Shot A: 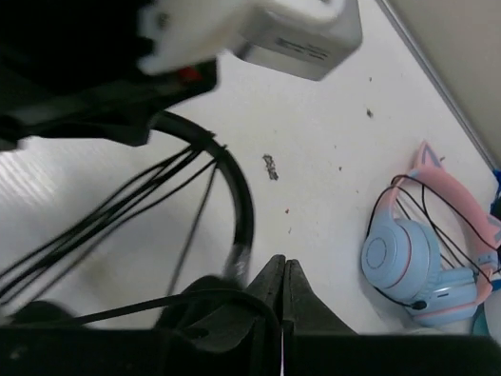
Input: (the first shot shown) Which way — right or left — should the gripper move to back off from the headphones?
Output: left
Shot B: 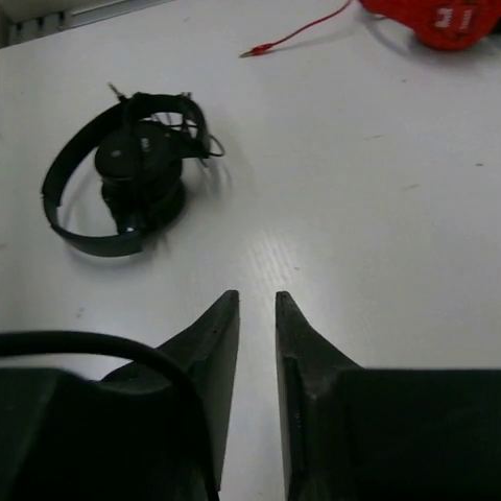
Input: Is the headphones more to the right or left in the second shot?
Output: left
